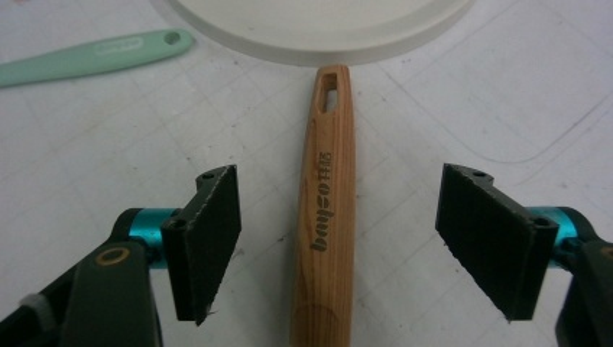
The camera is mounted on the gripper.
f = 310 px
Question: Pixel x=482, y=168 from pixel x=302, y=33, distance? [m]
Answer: Approximately 0.106 m.

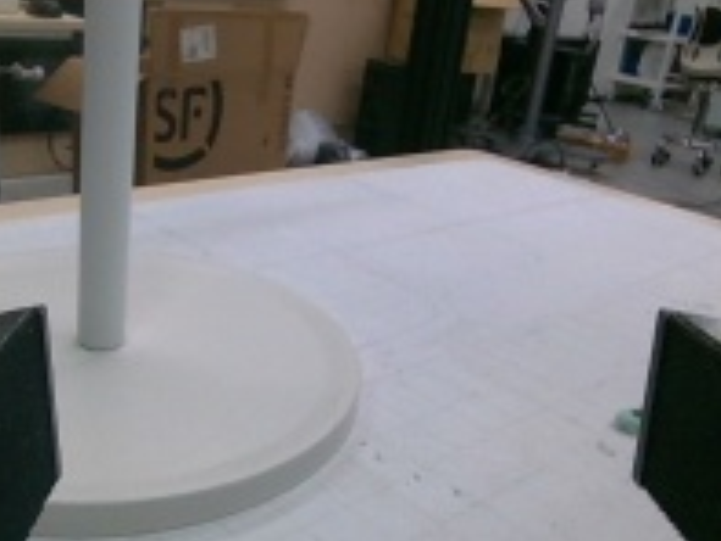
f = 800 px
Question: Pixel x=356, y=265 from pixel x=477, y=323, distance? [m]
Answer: Approximately 0.088 m.

